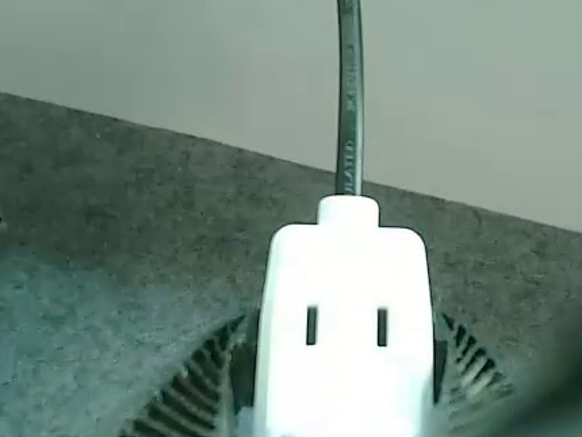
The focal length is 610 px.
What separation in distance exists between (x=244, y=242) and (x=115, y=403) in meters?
0.105

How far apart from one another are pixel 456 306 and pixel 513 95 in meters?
0.122

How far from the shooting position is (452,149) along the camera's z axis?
36.2cm

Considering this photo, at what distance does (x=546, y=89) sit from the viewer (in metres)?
0.312

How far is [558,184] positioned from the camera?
0.364 m

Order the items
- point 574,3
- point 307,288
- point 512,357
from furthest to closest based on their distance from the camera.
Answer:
1. point 512,357
2. point 574,3
3. point 307,288

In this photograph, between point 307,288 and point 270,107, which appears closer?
point 307,288

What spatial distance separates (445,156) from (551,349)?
0.422ft

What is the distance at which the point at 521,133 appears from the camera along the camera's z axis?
340mm

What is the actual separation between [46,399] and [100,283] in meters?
0.060

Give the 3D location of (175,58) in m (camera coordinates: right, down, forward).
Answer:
(-0.065, -0.090, 0.351)

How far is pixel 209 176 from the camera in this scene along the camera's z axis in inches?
14.47

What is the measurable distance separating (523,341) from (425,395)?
0.866 feet

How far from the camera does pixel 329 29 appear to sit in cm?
31.1

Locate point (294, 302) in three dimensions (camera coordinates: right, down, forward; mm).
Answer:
(1, 15, 108)

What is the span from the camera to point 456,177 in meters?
0.380

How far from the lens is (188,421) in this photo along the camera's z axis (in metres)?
0.094

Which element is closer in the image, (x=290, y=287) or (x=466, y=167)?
(x=290, y=287)

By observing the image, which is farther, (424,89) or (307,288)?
(424,89)

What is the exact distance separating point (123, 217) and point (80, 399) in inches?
3.91

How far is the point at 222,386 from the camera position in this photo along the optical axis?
10.1cm

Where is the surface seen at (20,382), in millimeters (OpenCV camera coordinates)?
(-119, 72, 289)

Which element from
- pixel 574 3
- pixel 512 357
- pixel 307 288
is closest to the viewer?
pixel 307 288
